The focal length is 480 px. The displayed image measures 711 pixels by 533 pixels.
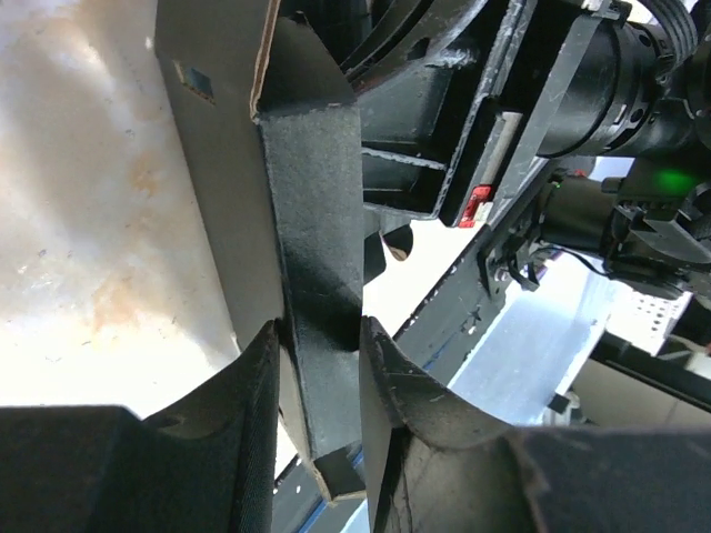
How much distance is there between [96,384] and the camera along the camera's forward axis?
178mm

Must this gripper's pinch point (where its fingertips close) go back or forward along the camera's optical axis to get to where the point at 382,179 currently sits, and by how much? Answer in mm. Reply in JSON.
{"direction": "forward", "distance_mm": 48}

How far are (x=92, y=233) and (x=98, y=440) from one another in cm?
14.5

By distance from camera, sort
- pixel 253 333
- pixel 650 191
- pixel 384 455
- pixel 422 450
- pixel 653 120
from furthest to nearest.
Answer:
pixel 650 191
pixel 653 120
pixel 253 333
pixel 384 455
pixel 422 450

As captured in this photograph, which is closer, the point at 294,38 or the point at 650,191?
the point at 294,38

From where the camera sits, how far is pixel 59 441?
0.03 metres

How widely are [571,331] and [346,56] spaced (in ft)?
2.16

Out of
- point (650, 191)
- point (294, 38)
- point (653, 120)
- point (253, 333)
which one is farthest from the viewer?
point (650, 191)

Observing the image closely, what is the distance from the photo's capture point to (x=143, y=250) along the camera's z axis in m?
0.17

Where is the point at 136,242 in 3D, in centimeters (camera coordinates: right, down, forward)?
(-8.0, -0.9, 17.0)

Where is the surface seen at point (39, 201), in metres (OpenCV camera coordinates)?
(-0.098, -0.020, 0.141)

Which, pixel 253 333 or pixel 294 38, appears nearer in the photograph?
pixel 294 38

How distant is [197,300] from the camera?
201 millimetres

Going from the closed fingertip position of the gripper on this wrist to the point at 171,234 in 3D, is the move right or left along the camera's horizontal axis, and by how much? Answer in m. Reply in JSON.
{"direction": "left", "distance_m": 0.061}

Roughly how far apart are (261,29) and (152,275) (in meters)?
0.12

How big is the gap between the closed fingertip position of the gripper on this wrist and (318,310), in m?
0.02

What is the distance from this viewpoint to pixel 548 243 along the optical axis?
1.437 feet

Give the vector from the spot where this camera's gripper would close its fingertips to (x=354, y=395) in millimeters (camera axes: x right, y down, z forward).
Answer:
(10, 23, 9)

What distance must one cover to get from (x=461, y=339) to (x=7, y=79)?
374mm

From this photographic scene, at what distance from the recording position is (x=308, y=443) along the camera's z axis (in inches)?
6.35

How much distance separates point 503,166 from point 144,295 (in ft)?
0.48

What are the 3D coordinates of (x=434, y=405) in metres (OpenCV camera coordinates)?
(0.014, 0.024, 0.085)

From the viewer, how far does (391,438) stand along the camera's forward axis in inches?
3.09

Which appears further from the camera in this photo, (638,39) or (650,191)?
(650,191)

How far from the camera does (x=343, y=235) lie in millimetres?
119

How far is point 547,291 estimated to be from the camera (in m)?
0.57

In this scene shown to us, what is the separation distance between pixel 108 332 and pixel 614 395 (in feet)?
13.95
